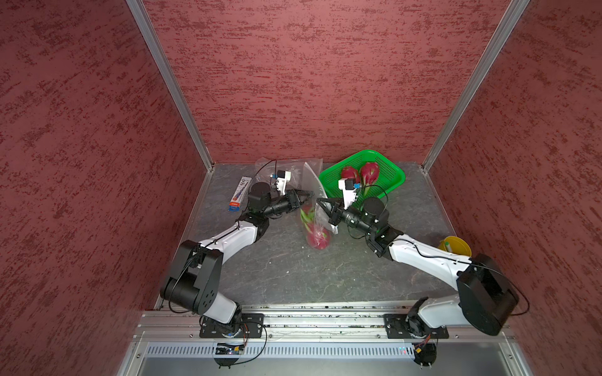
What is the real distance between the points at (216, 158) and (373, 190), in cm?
85.7
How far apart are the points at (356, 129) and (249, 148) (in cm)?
55.8
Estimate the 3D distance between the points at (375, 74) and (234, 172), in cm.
81.9
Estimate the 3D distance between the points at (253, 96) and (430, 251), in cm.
85.4
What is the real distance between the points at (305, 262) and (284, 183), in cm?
34.2
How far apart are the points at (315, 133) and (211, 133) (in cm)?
51.0
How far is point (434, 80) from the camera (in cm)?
90.7
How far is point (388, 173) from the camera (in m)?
1.142
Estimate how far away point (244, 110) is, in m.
1.005
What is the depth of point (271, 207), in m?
0.728
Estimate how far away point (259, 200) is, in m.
0.655
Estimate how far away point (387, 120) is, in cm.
104.3
